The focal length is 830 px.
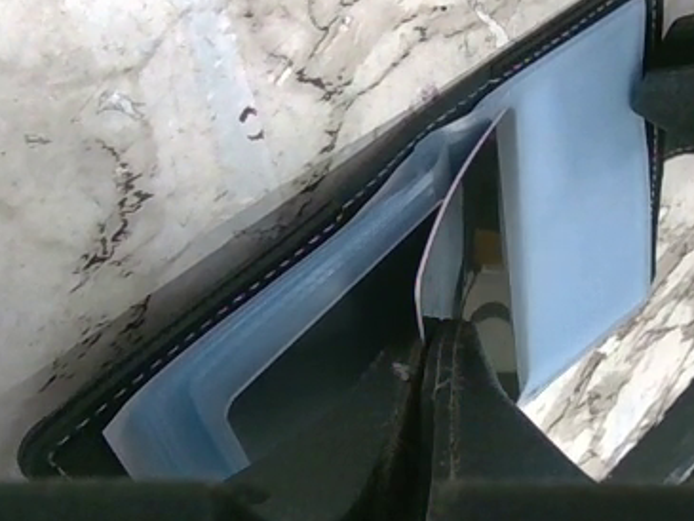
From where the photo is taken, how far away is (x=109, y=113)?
0.111 m

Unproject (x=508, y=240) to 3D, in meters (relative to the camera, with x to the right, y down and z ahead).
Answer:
(0.036, -0.004, 0.178)

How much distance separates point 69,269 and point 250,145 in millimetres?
31

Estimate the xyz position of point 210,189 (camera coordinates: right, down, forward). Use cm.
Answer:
(-2.0, -1.1, 12.7)

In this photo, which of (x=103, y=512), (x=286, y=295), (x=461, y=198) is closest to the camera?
(x=103, y=512)

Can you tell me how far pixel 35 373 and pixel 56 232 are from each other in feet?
0.070

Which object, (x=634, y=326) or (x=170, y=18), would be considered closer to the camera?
(x=170, y=18)

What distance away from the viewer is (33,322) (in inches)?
4.63

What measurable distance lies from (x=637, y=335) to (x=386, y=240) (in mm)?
149

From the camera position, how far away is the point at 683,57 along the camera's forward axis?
183 mm

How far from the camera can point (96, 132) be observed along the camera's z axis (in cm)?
11.1

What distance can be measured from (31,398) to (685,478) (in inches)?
12.78

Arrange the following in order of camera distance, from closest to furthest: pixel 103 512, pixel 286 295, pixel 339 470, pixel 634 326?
pixel 103 512 → pixel 339 470 → pixel 286 295 → pixel 634 326

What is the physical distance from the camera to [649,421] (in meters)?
0.308

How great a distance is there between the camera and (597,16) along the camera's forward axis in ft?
0.551

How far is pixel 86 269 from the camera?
0.119 metres

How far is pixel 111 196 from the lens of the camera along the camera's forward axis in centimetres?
11.7

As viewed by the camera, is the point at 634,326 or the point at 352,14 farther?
the point at 634,326

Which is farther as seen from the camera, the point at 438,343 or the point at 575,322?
the point at 575,322

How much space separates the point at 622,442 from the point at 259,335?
8.11 inches

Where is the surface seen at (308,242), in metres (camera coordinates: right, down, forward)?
(-0.006, -0.003, 0.140)

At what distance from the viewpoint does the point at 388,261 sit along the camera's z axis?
151 mm

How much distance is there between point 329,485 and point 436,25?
91mm
